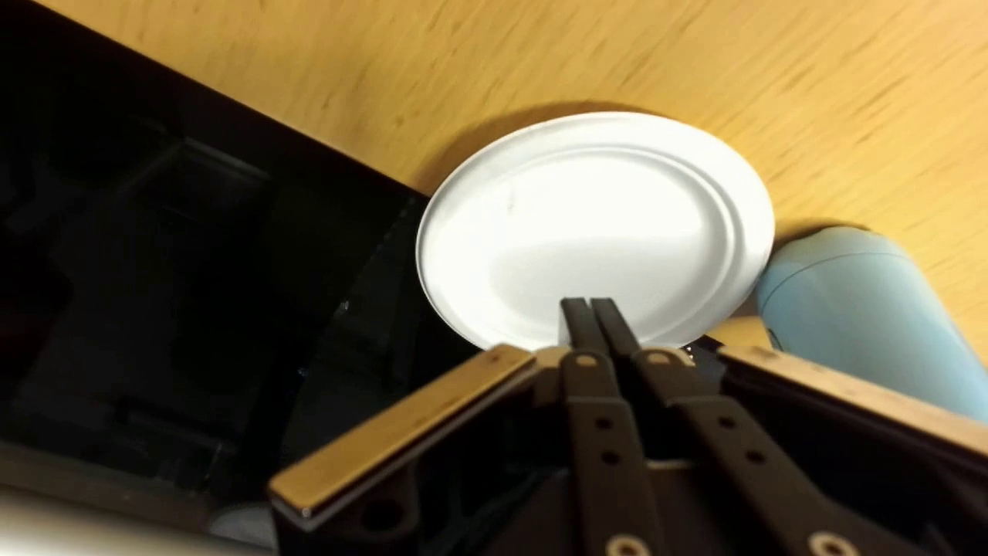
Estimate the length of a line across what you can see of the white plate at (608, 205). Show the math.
Actual span: about 16.3 cm
Opposite edges: (419, 232), (774, 227)
Span in the image = sqrt((774 - 419)^2 + (232 - 227)^2) = 355 px
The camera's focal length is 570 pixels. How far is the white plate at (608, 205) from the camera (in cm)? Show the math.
Distance = focal length * actual span / span in the image = 570 * 16.3 / 355 = 26.2 cm
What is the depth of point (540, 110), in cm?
23.4
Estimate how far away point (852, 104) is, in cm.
22.4
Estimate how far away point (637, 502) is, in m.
0.076
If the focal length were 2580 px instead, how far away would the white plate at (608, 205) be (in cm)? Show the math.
Distance = focal length * actual span / span in the image = 2580 * 16.3 / 355 = 118.5 cm
